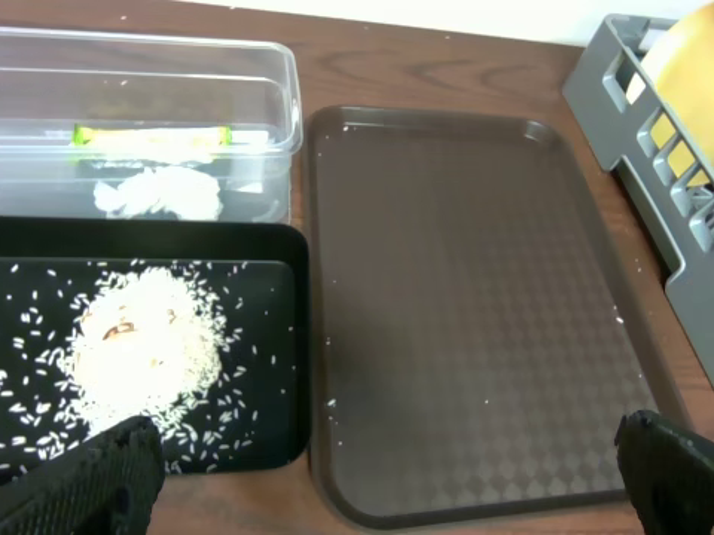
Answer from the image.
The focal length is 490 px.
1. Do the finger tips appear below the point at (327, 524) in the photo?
No.
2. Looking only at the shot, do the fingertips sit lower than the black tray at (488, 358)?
Yes.
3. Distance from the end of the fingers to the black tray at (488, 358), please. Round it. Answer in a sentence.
Measured at the fingertips, my distance to the black tray at (488, 358) is 31 cm.
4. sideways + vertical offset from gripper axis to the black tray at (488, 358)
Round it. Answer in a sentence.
Aligning the claw with the black tray at (488, 358) in the gripper's own frame takes 8 cm to the right and 17 cm down.
